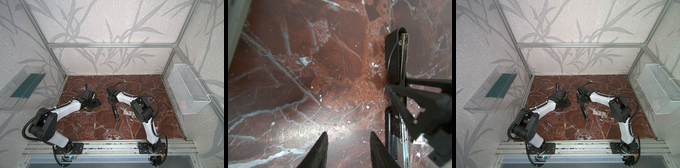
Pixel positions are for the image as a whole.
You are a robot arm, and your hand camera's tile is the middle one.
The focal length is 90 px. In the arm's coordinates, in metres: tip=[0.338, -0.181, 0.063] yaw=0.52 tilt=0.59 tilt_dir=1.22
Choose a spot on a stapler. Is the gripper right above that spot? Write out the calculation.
Stapler: pixel (394, 58)
Where the gripper would land: (331, 116)
Error right in the picture ≈ 0.108 m
Error up in the picture ≈ 0.084 m
Picture right, in the arm's axes = (cos(yaw), sin(yaw)) = (cos(0.52), sin(0.52)) = (0.868, 0.497)
Picture up, in the arm's axes = (-sin(yaw), cos(yaw)) = (-0.497, 0.868)
Move = error right · picture right + error up · picture up = 0.108 · (0.868, 0.497) + 0.084 · (-0.497, 0.868) = (0.052, 0.127) m
Goal = tip + move = (0.338, -0.181) + (0.052, 0.127) = (0.390, -0.054) m
Distance to move = √(0.052² + 0.127²) = 0.137 m
Lined up (within 0.02 m)? 0.137 ≥ 0.02, so no
